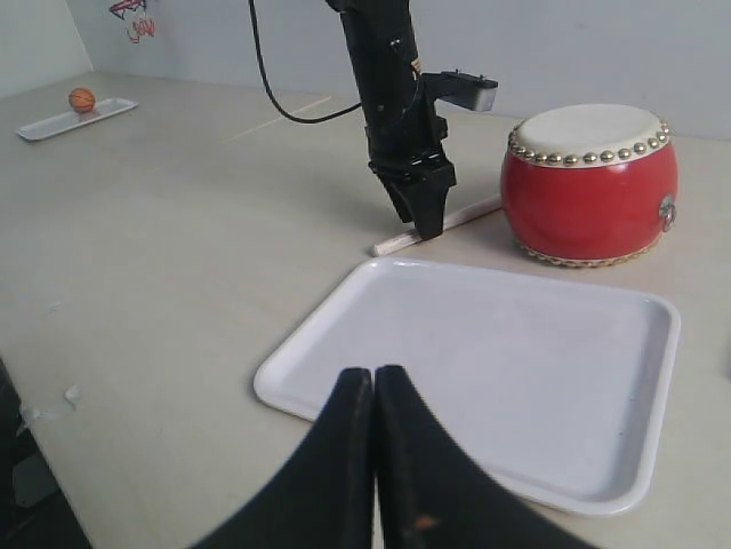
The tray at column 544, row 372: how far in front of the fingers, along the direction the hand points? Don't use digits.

Twenty-three centimetres

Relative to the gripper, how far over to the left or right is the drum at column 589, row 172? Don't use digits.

Right seventeen centimetres

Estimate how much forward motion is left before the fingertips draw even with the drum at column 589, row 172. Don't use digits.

Thirty-two centimetres

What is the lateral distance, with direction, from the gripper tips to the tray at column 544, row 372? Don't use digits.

Right twelve centimetres

